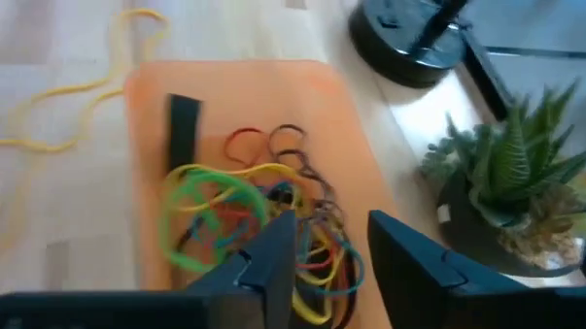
**Is the small spiky green plant seen at (525, 165) located on the left relative to the gripper in this image?**
no

**how should the end effector move to reach the bin seen at (322, 126), relative to itself
A rough figure will do.**
left 0 cm, up 0 cm and forward 14 cm

**Would the small spiky green plant seen at (525, 165) remain out ahead of the end effector after it moves 20 cm forward?**
no

